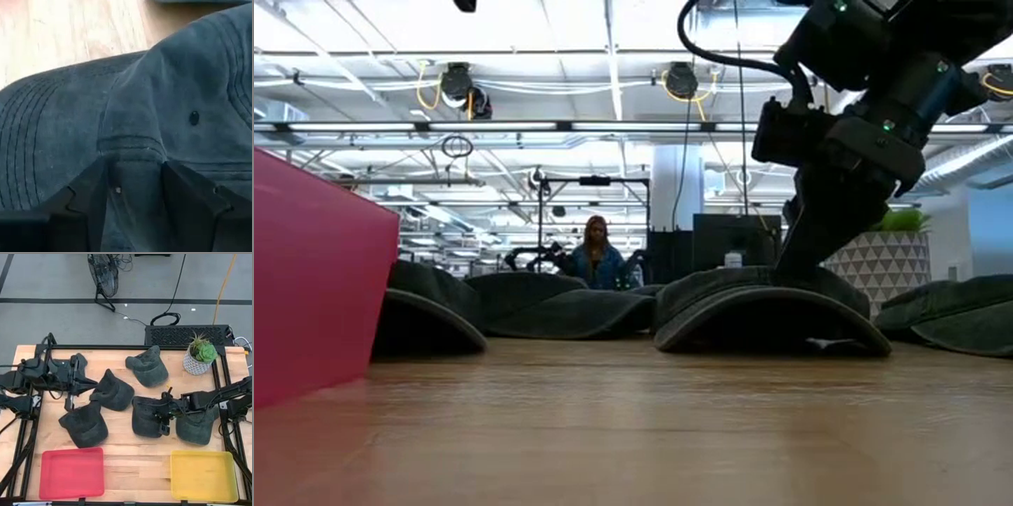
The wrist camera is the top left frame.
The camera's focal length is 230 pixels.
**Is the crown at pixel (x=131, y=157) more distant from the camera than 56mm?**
Yes

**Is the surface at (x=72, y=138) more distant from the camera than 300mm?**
No

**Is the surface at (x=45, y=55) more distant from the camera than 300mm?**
No

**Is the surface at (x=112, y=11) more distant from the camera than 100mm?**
Yes

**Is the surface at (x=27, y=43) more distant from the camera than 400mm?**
No

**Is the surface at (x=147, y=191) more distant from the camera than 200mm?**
No

